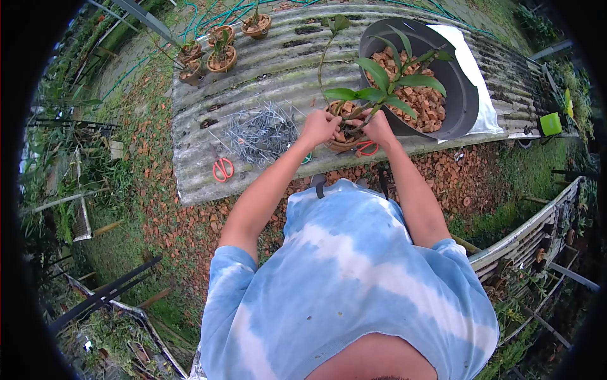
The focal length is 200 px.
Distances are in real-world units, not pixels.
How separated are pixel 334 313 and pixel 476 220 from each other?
6.127 feet

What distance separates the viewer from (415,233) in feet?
1.221

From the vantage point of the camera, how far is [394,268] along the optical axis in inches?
8.72

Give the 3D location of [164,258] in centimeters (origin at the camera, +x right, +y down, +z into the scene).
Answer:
(-142.0, 60.6, 136.2)

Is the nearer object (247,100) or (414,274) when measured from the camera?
(414,274)

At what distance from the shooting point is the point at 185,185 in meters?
0.801

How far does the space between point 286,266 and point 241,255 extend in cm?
8.7

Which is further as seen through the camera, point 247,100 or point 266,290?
point 247,100

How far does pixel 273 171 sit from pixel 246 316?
281mm

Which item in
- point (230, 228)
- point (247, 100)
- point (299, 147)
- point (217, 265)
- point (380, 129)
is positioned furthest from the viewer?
point (247, 100)

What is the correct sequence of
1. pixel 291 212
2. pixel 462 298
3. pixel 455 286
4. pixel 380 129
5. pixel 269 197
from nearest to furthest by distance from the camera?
1. pixel 462 298
2. pixel 455 286
3. pixel 269 197
4. pixel 380 129
5. pixel 291 212

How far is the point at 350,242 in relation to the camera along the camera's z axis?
11.13 inches

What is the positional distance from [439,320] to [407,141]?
0.812m

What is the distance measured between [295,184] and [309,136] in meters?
0.971

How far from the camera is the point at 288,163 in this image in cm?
40.1

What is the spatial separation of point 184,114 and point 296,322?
3.309 ft

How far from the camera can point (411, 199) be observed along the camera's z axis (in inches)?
15.58

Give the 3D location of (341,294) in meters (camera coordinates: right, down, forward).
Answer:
(0.029, 0.108, 0.191)

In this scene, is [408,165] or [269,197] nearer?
[269,197]

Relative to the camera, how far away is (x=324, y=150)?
80.3 cm

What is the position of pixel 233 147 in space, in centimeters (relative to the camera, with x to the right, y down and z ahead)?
(-34.6, -20.1, 76.5)

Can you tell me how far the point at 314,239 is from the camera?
0.303 meters

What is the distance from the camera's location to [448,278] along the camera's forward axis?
21.5cm
